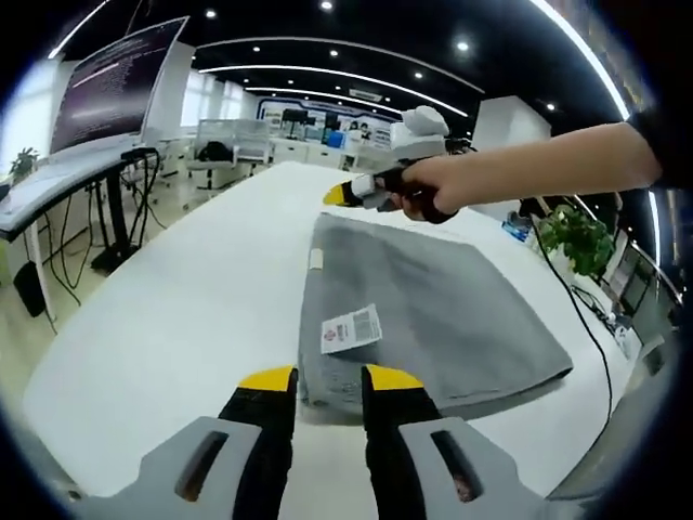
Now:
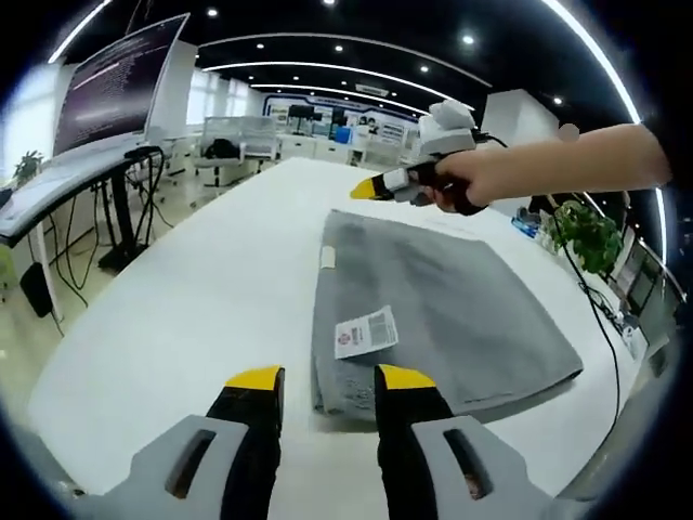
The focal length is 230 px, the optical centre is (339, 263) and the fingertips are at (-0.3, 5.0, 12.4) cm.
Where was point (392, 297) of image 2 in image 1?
[377, 297]
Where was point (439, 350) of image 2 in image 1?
[423, 349]
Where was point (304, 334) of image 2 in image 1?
[292, 330]
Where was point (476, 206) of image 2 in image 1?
[445, 213]
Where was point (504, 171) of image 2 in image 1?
[475, 177]
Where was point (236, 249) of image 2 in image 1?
[227, 250]
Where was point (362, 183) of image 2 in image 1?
[333, 189]
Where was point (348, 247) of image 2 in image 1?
[335, 249]
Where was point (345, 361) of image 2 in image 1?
[331, 357]
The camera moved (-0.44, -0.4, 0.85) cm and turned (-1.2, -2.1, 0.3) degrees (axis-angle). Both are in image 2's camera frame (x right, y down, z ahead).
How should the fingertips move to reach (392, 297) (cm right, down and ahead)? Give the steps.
Same point in image 1: (377, 297)
Lens distortion: small
Without the rotation = (377, 297) rotated by (1.2, 2.1, -0.3) degrees = (386, 292)
Parallax in x = 386 − 392 = -6 px, too small to triangulate
Depth by eye ≈ 23.7 cm
Right of the camera ≈ 5.6 cm
Down from the camera ≈ 3.6 cm
From the fingertips = (right, down, depth) − fingertips = (5.6, 3.6, 23.7) − (-0.3, 5.0, 12.4) = (5.9, -1.4, 11.3) cm
Between the fingers? no
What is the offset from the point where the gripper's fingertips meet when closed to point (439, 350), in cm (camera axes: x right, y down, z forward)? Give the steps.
Same point in image 1: (423, 349)
Lens distortion: too large to triangulate
Depth by eye ≈ 18.3 cm
Right of the camera ≈ 9.0 cm
Down from the camera ≈ 7.8 cm
From the fingertips = (right, down, depth) − fingertips = (9.0, 7.8, 18.3) − (-0.3, 5.0, 12.4) = (9.3, 2.8, 5.9) cm
Between the fingers? no
